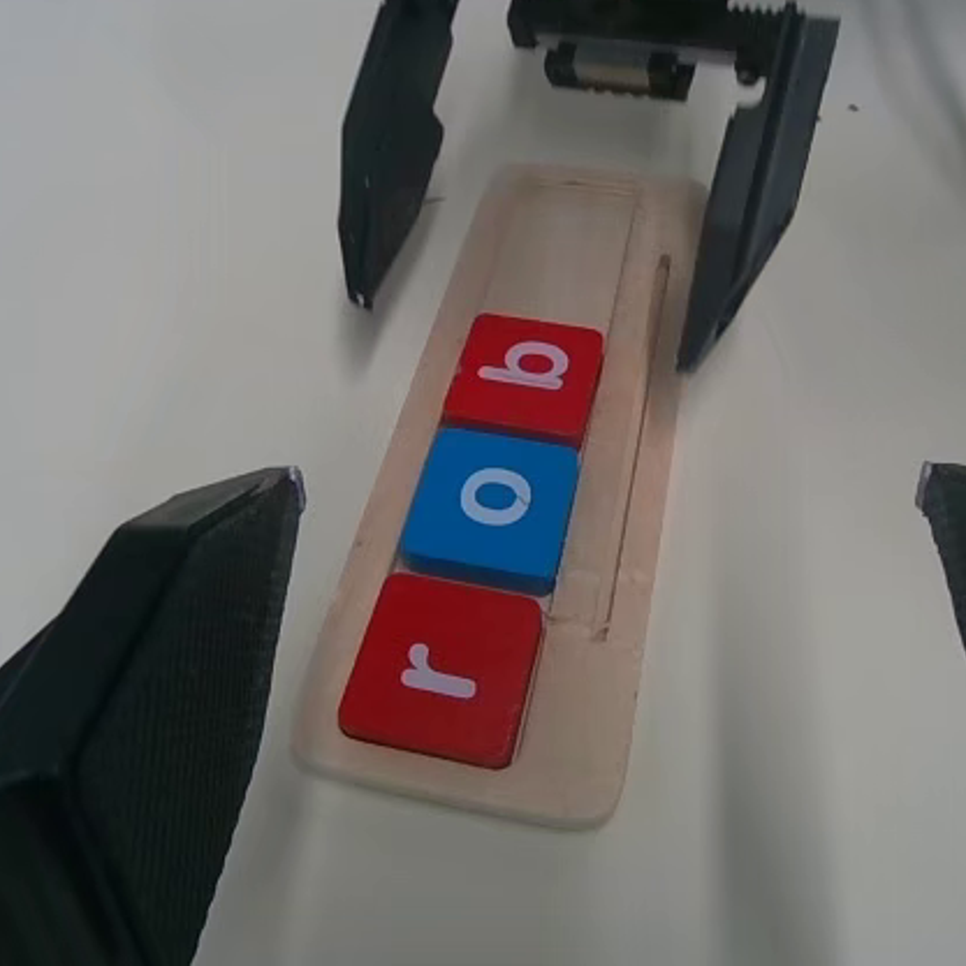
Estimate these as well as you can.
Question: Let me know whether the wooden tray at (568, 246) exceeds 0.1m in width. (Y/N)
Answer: N

